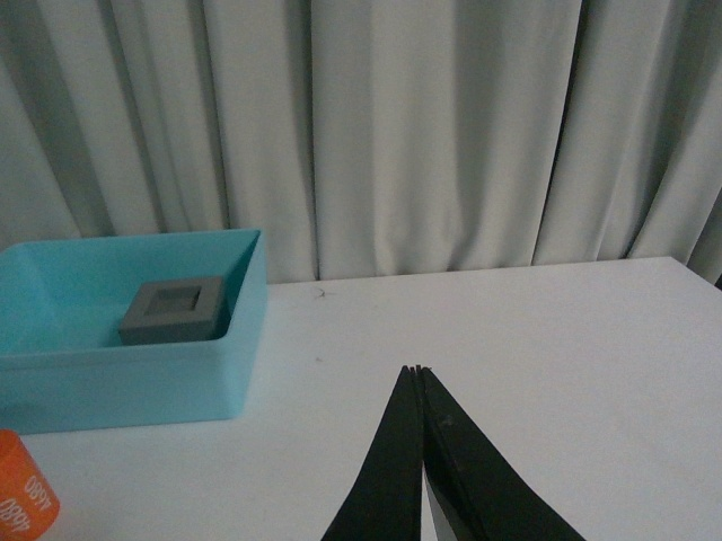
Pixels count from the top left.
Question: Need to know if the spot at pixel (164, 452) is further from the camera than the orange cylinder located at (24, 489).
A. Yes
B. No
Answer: A

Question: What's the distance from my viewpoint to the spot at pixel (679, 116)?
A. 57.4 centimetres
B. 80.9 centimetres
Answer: A

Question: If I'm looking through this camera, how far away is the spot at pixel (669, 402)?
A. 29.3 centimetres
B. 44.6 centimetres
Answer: B

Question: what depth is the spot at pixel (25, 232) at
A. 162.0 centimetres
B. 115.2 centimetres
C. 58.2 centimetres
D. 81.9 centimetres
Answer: C

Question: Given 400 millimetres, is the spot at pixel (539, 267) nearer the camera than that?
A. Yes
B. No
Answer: B

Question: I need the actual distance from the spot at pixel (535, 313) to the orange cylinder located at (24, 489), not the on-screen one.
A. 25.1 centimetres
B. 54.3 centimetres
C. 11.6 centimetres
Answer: B

